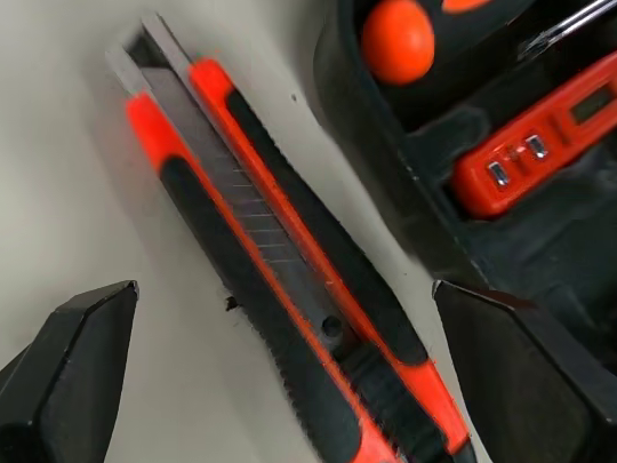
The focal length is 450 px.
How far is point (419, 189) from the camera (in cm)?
11.3
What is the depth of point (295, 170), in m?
0.12
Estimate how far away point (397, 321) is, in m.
0.12
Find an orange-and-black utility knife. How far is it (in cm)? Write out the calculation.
Pixel: (382, 421)
Endpoints: (239, 304), (353, 240)
Size in pixels = sqrt((353 - 239)^2 + (304 - 240)^2) = 131 px
True size ≈ 3.4 cm
Distance = focal length * true size / size in pixels = 450 * 3.4 / 131 = 11.7 cm
